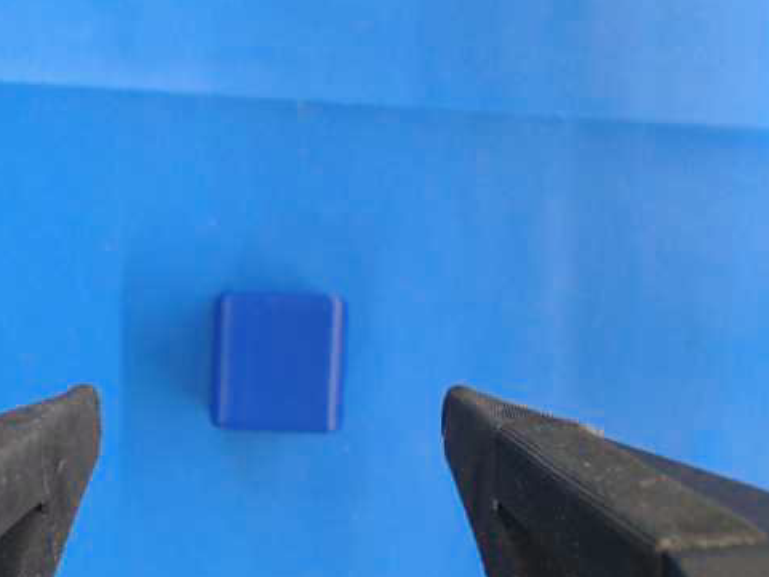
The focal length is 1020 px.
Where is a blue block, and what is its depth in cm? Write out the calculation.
Pixel: (280, 342)
Opposite edges: (275, 430), (281, 295)
Span in the image = √((281 − 275)² + (430 − 295)²) = 135 px
Actual span ≈ 3.8 cm
Depth = focal length × actual span ÷ span in the image = 1020 × 3.8 ÷ 135 = 28.7 cm
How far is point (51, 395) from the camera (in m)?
0.322
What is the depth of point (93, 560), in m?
0.325
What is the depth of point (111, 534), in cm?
32.5
